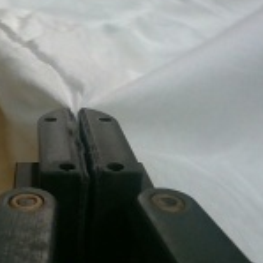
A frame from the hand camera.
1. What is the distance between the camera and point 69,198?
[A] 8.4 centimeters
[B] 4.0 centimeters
A
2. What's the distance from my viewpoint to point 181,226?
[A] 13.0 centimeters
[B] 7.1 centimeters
B
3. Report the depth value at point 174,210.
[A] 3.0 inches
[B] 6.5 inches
A
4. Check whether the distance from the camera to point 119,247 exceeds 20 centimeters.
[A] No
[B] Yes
A
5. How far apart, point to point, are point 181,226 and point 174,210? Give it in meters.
0.005 meters
